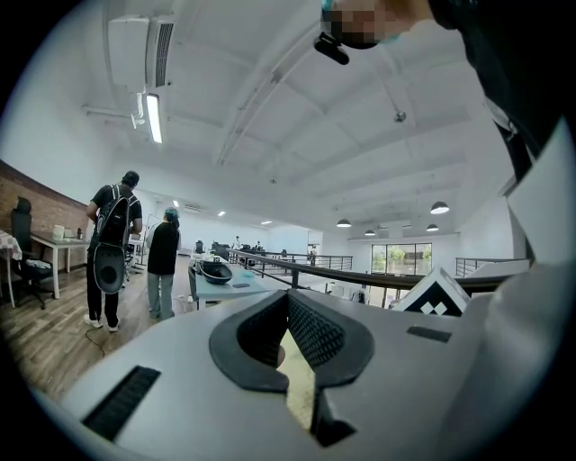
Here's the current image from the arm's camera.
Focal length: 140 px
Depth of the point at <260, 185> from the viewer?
4.24 metres
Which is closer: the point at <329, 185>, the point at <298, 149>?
The point at <298, 149>
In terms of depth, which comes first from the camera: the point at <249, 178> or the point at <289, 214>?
The point at <249, 178>
